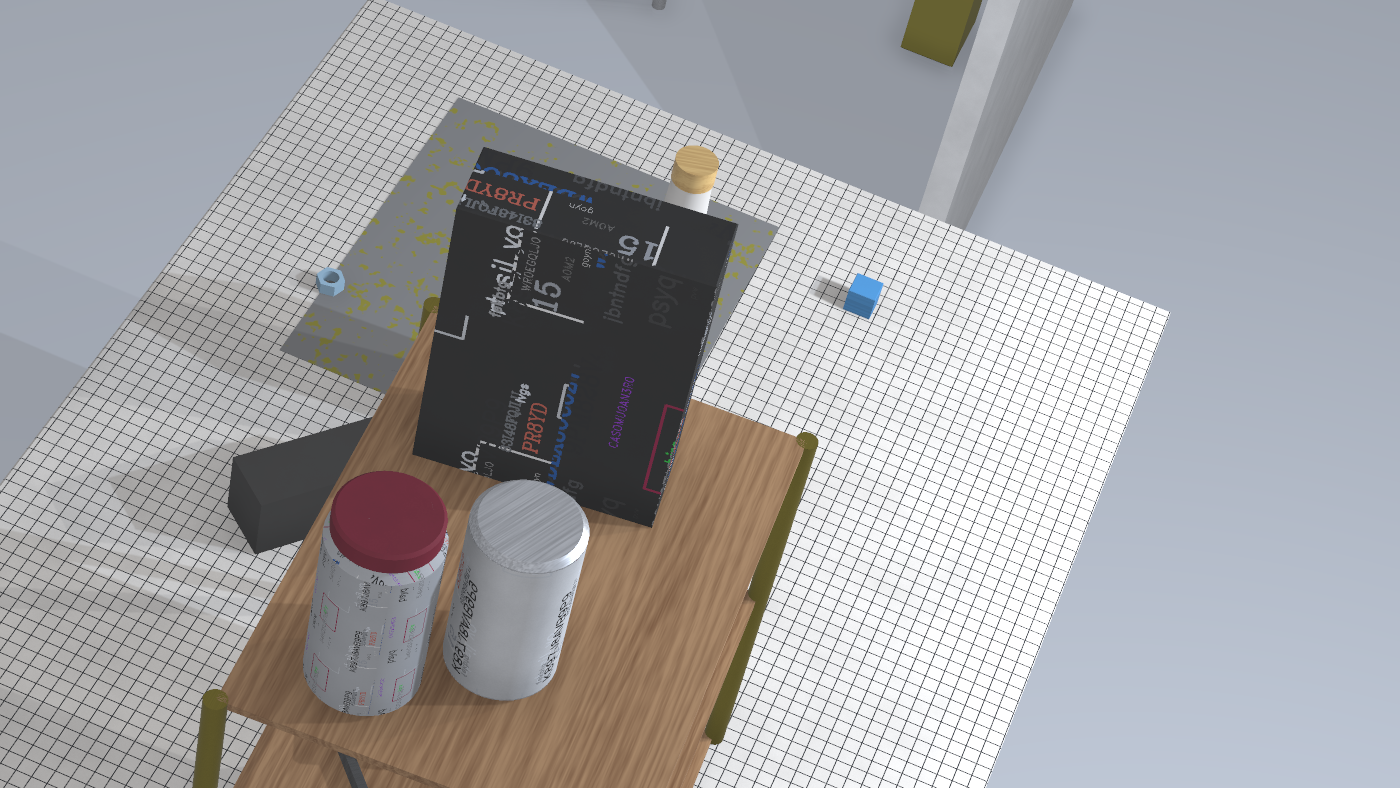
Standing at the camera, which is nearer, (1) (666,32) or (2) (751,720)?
(2) (751,720)

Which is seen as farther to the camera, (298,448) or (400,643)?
(298,448)

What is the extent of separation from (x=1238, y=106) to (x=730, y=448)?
7.967 ft

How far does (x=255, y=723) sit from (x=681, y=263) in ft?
1.825

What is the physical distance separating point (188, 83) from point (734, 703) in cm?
193.7

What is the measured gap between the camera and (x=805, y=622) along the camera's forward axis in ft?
7.341

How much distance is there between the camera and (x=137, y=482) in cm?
221.0

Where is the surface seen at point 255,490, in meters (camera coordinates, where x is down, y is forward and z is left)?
(0.067, 2.156, 0.309)

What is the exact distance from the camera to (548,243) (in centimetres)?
171.4

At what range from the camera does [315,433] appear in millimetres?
2201

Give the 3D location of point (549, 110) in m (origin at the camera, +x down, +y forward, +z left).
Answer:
(-0.234, 2.558, 0.124)

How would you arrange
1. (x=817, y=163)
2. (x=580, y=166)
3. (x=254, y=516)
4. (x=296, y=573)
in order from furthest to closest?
(x=817, y=163) → (x=580, y=166) → (x=254, y=516) → (x=296, y=573)

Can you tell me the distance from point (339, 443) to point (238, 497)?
3.16 inches

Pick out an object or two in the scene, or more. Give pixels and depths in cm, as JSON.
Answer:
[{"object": "nut", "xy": [330, 276], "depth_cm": 237.6}, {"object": "jar", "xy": [375, 593], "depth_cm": 163.9}]

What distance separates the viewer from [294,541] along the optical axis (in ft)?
7.214

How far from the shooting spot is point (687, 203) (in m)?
2.108

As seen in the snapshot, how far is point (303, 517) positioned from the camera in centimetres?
218.3

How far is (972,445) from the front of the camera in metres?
2.389
